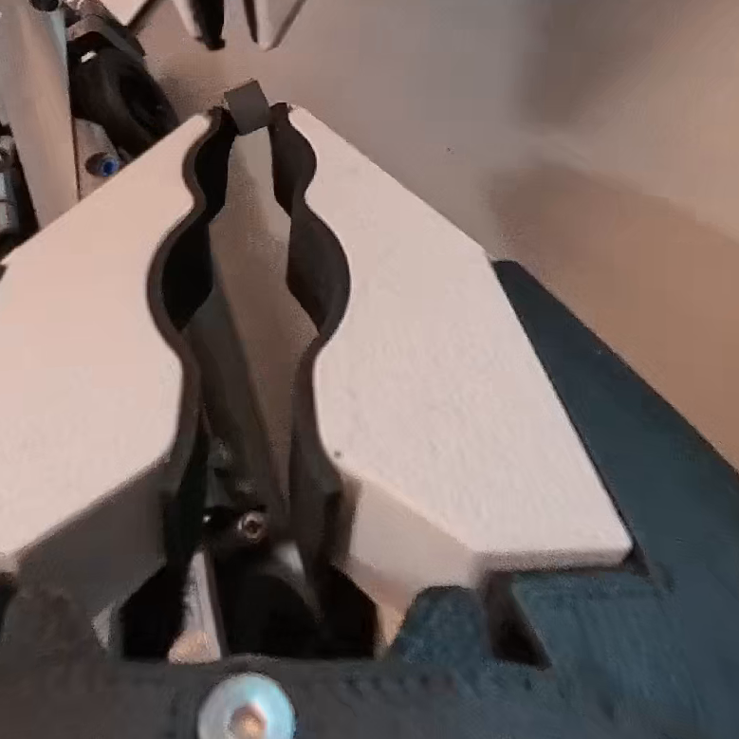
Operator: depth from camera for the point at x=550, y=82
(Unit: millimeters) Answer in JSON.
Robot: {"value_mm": 205}
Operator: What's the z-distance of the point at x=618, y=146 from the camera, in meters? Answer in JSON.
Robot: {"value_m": 0.197}
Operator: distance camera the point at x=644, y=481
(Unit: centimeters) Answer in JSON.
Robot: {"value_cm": 7.8}
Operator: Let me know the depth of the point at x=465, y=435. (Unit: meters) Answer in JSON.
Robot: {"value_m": 0.079}
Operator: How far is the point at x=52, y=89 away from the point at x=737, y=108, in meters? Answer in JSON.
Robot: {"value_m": 0.176}
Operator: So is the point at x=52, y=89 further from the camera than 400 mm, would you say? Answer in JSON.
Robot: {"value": false}
